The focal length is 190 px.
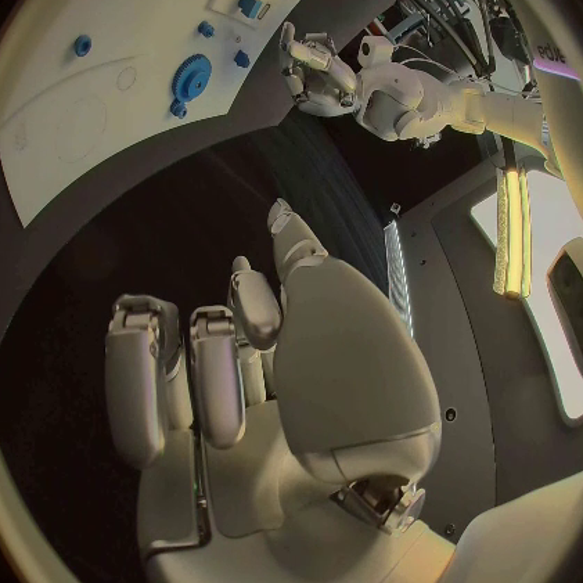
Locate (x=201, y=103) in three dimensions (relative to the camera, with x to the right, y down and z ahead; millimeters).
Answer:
(-155, -256, 235)

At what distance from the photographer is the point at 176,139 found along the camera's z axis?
261 mm

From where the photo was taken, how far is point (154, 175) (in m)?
0.272

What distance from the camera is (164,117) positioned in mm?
188

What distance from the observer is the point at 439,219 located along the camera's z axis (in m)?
1.917

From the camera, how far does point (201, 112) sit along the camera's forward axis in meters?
0.256

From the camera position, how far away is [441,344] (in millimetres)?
1165

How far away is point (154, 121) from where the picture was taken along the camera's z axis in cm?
17.8

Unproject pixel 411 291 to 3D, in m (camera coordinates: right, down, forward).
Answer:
(1.233, 0.002, 1.680)

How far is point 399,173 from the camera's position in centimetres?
231.8

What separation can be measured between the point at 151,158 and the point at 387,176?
9.751ft

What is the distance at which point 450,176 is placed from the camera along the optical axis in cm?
207.3

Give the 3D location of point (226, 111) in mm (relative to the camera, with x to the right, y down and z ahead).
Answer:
(-141, -307, 315)
